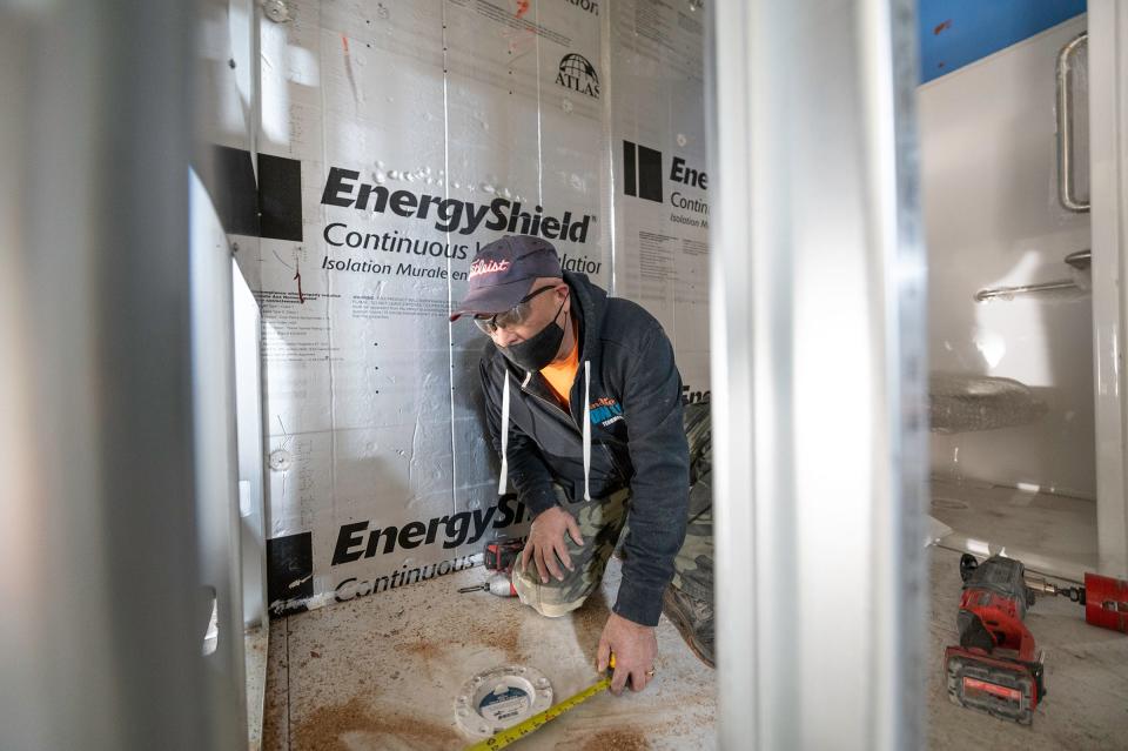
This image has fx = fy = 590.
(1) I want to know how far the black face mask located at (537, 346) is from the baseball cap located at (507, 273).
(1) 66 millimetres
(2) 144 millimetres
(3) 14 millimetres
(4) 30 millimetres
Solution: (2) 144 millimetres
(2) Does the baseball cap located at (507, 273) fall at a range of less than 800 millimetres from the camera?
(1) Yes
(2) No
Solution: (2) No
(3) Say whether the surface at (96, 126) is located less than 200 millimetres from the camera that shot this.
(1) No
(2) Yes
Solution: (1) No
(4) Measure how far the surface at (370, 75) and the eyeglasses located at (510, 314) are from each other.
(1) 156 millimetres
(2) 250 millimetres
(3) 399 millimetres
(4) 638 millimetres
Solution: (4) 638 millimetres
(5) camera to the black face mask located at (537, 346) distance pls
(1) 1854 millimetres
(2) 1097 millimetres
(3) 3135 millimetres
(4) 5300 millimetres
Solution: (2) 1097 millimetres
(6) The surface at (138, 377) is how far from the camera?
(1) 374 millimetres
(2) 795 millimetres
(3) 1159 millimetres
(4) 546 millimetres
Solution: (1) 374 millimetres
